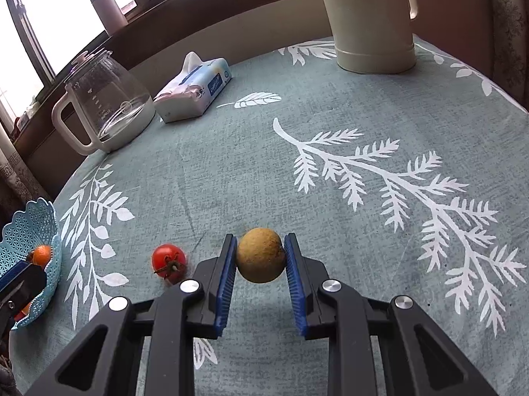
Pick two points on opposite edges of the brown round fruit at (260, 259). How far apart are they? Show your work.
True size ~ 2.7 cm
Endpoints: (251, 229), (267, 282)
Apparent size = sqrt((267 - 251)**2 + (282 - 229)**2) = 55 px
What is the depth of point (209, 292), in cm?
7.7
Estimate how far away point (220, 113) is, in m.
0.320
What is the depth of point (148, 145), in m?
0.342
